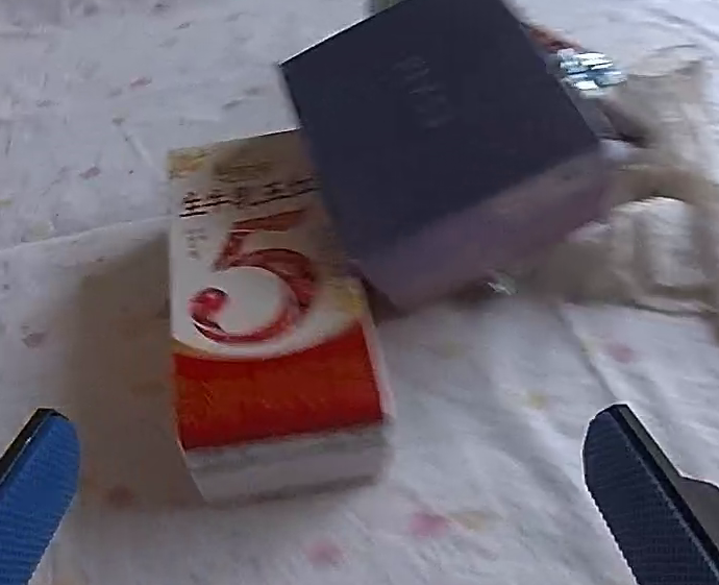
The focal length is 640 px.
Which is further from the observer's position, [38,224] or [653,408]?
[38,224]

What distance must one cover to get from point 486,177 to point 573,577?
0.375 feet

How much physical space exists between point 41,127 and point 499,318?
22.4 centimetres

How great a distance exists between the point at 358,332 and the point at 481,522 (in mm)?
67

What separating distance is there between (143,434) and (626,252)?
0.174 m

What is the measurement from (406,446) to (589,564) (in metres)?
0.065

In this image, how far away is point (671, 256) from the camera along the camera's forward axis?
0.222 metres

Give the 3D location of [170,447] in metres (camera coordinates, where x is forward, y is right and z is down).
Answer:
(0.183, -0.056, 0.047)

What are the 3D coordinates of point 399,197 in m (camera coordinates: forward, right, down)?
(0.170, 0.011, -0.025)

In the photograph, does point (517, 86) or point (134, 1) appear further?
point (134, 1)

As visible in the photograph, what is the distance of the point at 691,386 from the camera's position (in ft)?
0.657

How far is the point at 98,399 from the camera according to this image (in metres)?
0.191

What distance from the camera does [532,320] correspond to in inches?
8.50

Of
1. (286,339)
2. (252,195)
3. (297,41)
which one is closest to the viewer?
(286,339)

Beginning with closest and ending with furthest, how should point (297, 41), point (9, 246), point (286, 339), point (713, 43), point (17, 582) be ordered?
point (17, 582) < point (286, 339) < point (9, 246) < point (297, 41) < point (713, 43)

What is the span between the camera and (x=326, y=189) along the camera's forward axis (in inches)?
7.04

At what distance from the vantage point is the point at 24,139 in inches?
10.46

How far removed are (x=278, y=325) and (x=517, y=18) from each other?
114mm

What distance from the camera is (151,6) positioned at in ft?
1.107

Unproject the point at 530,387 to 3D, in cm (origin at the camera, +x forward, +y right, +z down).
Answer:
(20.0, 5.5, 3.1)

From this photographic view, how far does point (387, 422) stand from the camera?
0.499 feet

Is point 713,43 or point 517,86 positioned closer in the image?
point 517,86

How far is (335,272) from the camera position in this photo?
0.580 feet
